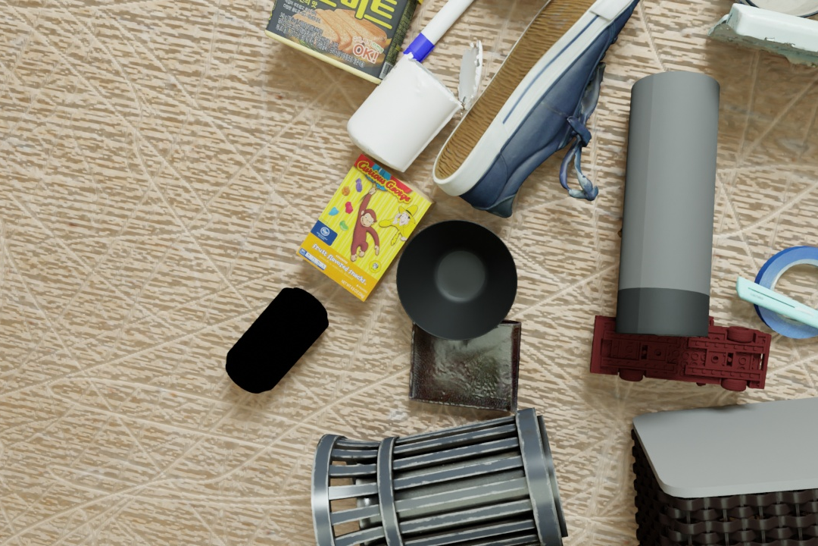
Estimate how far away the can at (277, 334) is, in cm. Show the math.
Edges: (314, 296), (236, 385)
Physical size across the line of sight ≈ 12.8 cm
Size in the image = √((314 - 236)² + (385 - 296)²) = 118 px
Focal length ≈ 690 px
Depth = focal length × physical size / size in the image = 690 × 12.8 / 118 = 74.8 cm
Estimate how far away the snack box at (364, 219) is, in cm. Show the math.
Edges: (397, 178), (329, 277)
Physical size across the line of sight ≈ 12.8 cm
Size in the image = √((397 - 329)² + (277 - 178)²) = 120 px
Depth = focal length × physical size / size in the image = 690 × 12.8 / 120 = 73.6 cm
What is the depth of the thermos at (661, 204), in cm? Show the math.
Edges: (677, 71), (661, 336)
Physical size across the line of sight ≈ 24.9 cm
Size in the image = √((677 - 661)² + (336 - 71)²) = 265 px
Depth = focal length × physical size / size in the image = 690 × 24.9 / 265 = 64.8 cm
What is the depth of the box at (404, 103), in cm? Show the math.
Edges: (366, 154), (480, 41)
Physical size across the line of sight ≈ 16.1 cm
Size in the image = √((480 - 366)² + (154 - 41)²) = 161 px
Depth = focal length × physical size / size in the image = 690 × 16.1 / 161 = 69.0 cm
